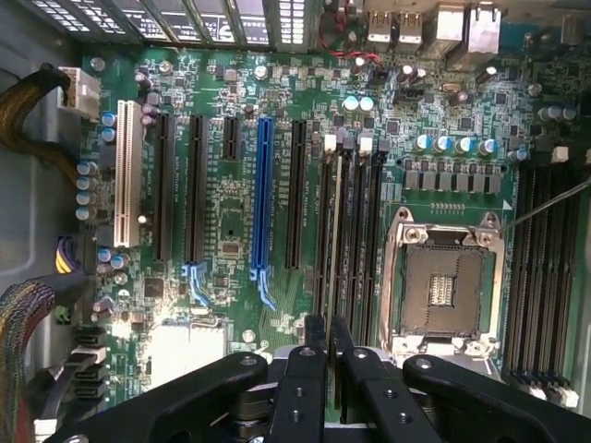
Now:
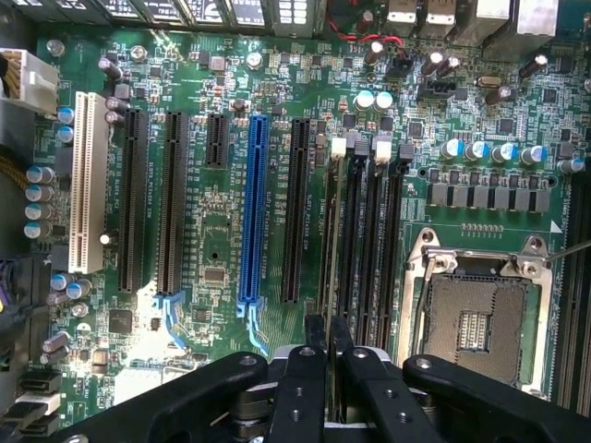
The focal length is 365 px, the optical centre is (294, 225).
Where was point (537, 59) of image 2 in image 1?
[488, 70]
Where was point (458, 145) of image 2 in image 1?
[426, 139]
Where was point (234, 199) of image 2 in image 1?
[245, 186]
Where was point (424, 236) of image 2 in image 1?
[400, 214]
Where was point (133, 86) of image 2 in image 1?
[161, 94]
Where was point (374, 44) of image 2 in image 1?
[357, 59]
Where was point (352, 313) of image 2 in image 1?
[343, 277]
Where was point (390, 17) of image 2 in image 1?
[369, 38]
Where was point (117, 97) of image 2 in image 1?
[149, 103]
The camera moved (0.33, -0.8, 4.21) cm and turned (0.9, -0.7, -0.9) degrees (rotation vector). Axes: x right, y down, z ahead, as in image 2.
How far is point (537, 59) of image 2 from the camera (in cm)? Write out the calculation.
Same point in image 1: (488, 70)
Lens distortion: small
Without the rotation = (488, 70) rotated by (-0.9, 0.7, 0.9) degrees = (495, 79)
Parallax in x = 495 − 537 = -42 px
Pixels from centre = 495 − 294 = 201 px
Depth = (focal length × move right − pixels from centre × move ahead) ÷ parallax = (365 × 0.33 − 201 × 4.21) ÷ (-42) = (120.45 − 846.21) ÷ (-42) = -725.76 ÷ (-42) = 17.3 cm
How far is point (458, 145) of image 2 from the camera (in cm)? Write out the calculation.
Same point in image 1: (426, 139)
Lens distortion: small
Without the rotation = (426, 139) rotated by (-0.9, 0.7, 0.9) degrees = (432, 147)
Parallax in x = 432 − 458 = -26 px
Pixels from centre = 432 − 294 = 138 px
Depth = (focal length × move right − pixels from centre × move ahead) ÷ parallax = (365 × 0.33 − 138 × 4.21) ÷ (-26) = (120.45 − 580.98) ÷ (-26) = -460.53 ÷ (-26) = 17.7 cm
